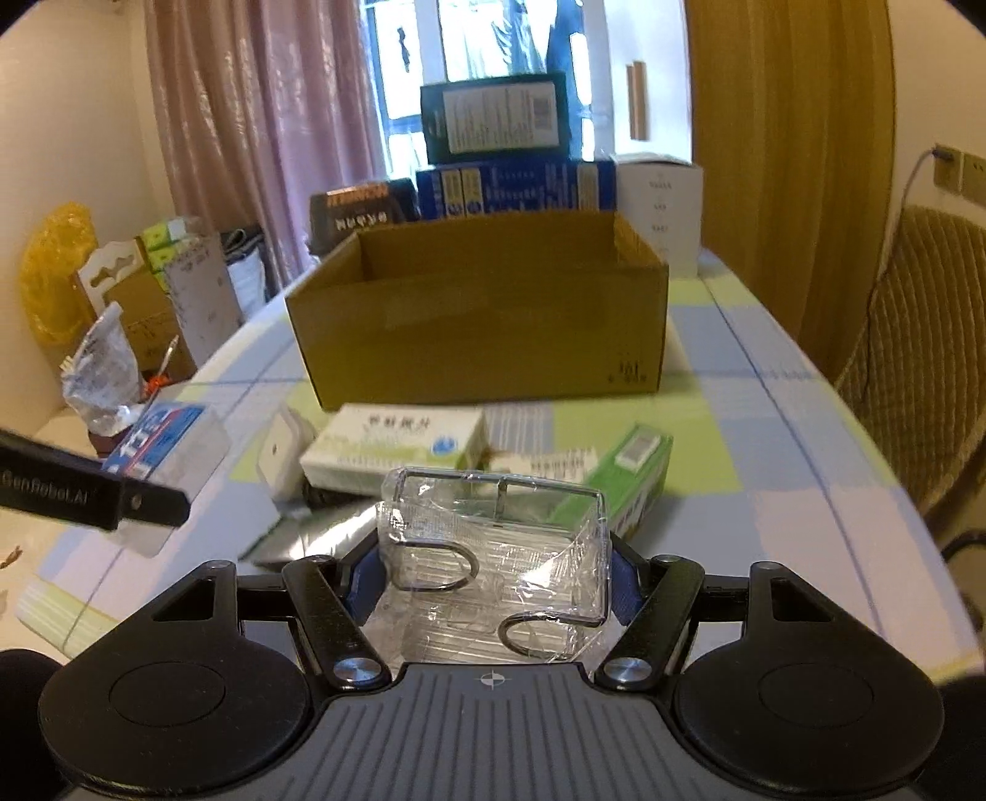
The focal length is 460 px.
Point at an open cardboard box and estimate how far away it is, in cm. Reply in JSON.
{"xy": [487, 333], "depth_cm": 39.9}
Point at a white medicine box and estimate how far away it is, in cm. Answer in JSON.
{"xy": [395, 441], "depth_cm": 32.3}
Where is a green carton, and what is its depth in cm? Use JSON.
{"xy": [623, 487], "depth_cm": 26.3}
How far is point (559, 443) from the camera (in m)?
0.392
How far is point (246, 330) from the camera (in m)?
0.662
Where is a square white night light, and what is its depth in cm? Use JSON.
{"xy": [281, 453], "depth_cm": 34.3}
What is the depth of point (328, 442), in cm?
33.3
